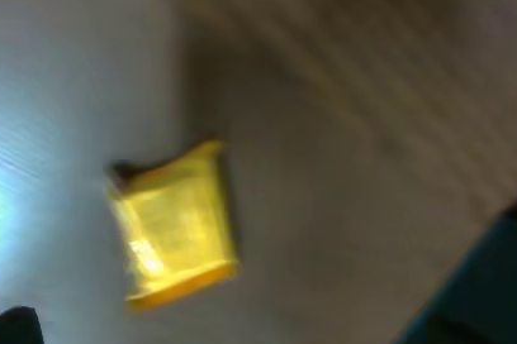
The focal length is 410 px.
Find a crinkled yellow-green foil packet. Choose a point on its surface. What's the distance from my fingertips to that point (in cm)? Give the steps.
Where the fingertips would meet: pixel (223, 330), depth: about 9.5 cm
Crinkled yellow-green foil packet: pixel (169, 199), depth: about 19.1 cm
Ahead = object depth - fingertip depth = 19.1 - 9.5 = 9.6 cm
Right of the fingertips: about -2.6 cm
Down from the fingertips: about -2.7 cm
Total distance = sqrt(ahead^2 + right^2 + down^2) = sqrt(9.6^2 + (-2.6)^2 + (-2.7)^2) = 10.3 cm
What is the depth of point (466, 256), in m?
0.271
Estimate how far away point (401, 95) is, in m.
0.230
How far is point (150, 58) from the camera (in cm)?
19.7
